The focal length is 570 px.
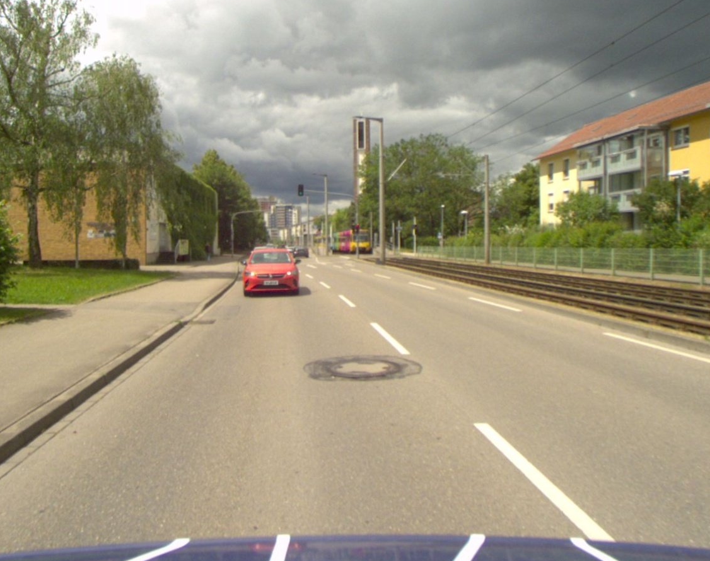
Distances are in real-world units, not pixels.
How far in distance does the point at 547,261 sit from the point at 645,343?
1087 inches

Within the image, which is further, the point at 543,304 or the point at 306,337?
the point at 543,304

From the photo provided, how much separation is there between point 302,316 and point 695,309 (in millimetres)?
9239

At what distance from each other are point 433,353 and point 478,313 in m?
4.51

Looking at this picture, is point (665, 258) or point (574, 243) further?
point (574, 243)

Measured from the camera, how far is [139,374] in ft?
24.4

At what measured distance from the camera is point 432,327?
10849mm

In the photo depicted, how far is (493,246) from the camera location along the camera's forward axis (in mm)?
38362

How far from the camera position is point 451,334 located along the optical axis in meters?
10.2

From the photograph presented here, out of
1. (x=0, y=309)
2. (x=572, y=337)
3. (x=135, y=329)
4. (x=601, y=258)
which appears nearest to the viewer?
(x=572, y=337)

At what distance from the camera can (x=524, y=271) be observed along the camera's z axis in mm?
29643

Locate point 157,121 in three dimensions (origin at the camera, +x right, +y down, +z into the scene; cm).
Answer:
(-937, -740, 2535)

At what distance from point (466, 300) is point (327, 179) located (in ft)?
177

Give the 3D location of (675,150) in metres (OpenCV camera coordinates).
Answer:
(19.14, -8.04, 37.62)

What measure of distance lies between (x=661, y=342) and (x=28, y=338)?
31.7 feet

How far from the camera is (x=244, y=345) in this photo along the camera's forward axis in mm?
9562

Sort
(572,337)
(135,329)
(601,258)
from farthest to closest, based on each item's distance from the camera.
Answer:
(601,258) > (135,329) > (572,337)

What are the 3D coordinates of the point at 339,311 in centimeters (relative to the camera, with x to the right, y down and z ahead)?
(-50, 68, 1355)

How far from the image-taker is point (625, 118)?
46.2 m

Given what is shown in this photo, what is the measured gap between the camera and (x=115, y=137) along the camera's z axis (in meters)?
23.7

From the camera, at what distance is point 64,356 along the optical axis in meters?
7.84

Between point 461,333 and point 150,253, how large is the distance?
108ft

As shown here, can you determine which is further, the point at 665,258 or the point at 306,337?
the point at 665,258
